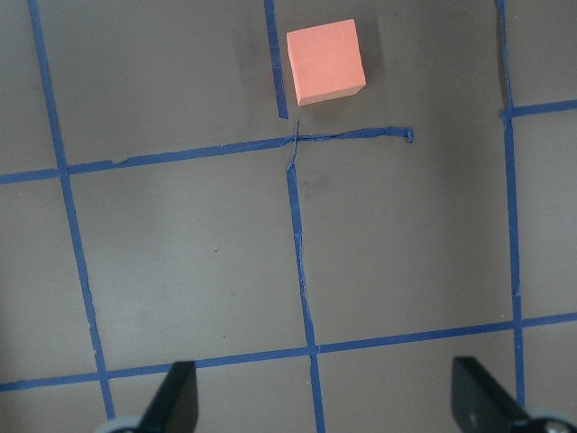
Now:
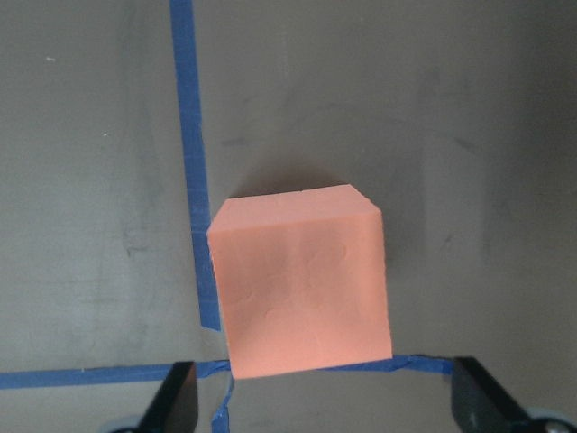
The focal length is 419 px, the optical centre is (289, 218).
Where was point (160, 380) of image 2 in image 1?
[259, 148]
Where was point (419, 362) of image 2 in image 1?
[390, 130]
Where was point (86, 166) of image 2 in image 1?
[224, 40]
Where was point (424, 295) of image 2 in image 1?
[387, 92]
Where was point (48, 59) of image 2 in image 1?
out of view
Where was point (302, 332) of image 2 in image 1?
[327, 74]
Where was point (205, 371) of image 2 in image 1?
[282, 142]
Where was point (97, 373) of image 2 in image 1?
[229, 148]
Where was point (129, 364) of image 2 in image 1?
[244, 141]
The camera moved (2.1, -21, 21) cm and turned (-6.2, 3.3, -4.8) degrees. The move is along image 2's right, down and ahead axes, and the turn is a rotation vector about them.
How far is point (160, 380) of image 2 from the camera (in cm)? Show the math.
In image 1: (259, 148)
Lens distortion: small
With the camera's turn undone = (259, 148) rotated by (6.2, -3.3, 4.8) degrees = (242, 96)
Parallax in y = 96 − 380 = -284 px
Pixels from centre = 96 − 218 = -122 px
Depth = (focal length × move down − pixels from centre × move ahead) ÷ parallax = (419 × (-21) − (-122) × 21) ÷ (-284) = (-8799 − (-2562)) ÷ (-284) = -6237 ÷ (-284) = 22.0 cm
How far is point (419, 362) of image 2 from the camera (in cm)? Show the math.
In image 1: (390, 130)
Lens distortion: small
With the camera's turn undone = (390, 130) rotated by (6.2, -3.3, 4.8) degrees = (376, 91)
Parallax in y = 91 − 362 = -271 px
Pixels from centre = 91 − 218 = -127 px
Depth = (focal length × move down − pixels from centre × move ahead) ÷ parallax = (419 × (-21) − (-127) × 21) ÷ (-271) = (-8799 − (-2667)) ÷ (-271) = -6132 ÷ (-271) = 22.6 cm
